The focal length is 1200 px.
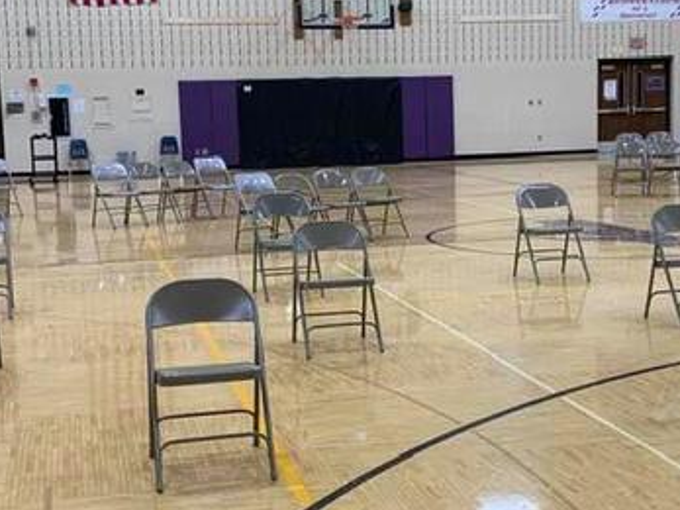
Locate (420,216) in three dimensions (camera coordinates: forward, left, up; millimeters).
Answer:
(16043, -1085, 514)

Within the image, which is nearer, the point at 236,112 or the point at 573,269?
the point at 573,269

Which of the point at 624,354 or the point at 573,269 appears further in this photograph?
the point at 573,269

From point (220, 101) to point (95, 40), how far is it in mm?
2799

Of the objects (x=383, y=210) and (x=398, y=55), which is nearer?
(x=383, y=210)

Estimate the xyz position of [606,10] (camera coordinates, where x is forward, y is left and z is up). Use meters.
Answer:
(26.96, -6.07, 5.55)

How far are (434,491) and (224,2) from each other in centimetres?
2098

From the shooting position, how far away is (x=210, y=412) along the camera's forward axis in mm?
5894

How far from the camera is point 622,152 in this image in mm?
18817

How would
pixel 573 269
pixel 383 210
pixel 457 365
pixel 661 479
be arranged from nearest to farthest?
1. pixel 661 479
2. pixel 457 365
3. pixel 573 269
4. pixel 383 210

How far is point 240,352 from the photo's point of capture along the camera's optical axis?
26.2 ft

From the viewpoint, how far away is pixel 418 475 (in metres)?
5.46

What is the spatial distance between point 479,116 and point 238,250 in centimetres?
1486

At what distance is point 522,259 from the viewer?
11.9m

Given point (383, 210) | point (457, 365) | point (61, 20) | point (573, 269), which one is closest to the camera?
point (457, 365)

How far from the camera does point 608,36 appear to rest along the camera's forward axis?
2712cm

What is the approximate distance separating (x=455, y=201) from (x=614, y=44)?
10983 millimetres

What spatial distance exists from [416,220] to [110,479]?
10364 millimetres

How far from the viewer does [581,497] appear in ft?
16.6

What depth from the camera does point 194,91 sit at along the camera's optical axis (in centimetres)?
2511

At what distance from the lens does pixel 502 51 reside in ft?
87.4

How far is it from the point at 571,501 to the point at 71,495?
219 centimetres

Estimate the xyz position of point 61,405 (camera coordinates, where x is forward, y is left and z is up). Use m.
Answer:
(6.92, 1.58, -0.86)
